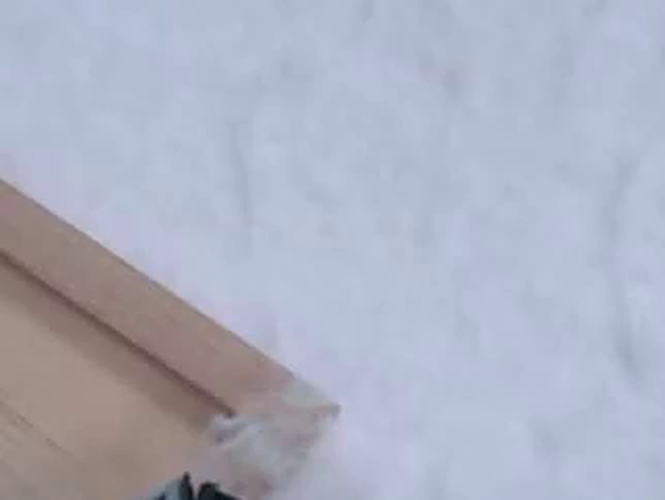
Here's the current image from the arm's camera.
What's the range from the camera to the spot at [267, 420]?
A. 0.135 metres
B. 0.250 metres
A
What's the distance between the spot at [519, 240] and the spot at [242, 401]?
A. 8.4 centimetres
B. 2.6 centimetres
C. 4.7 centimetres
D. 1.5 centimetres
C
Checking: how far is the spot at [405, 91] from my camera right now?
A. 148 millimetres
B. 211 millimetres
A
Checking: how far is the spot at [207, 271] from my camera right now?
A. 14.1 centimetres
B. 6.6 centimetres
A
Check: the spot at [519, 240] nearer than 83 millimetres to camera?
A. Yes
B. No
B
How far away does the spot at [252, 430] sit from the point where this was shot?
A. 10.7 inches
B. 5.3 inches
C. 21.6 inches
B
